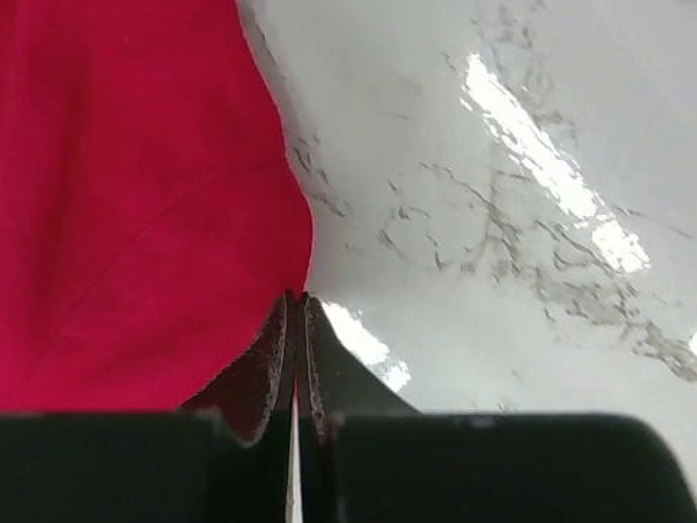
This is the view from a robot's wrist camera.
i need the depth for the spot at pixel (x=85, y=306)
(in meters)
That's 0.16 m.
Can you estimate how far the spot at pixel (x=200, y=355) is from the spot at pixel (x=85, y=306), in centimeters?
About 4 cm, straight-line.
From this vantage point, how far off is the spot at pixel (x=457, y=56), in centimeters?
About 13 cm from the camera.
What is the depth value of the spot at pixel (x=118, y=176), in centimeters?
About 15 cm.
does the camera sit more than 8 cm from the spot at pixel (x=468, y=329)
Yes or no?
Yes.
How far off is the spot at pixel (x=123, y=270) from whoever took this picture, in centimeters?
Somewhere near 16 cm.
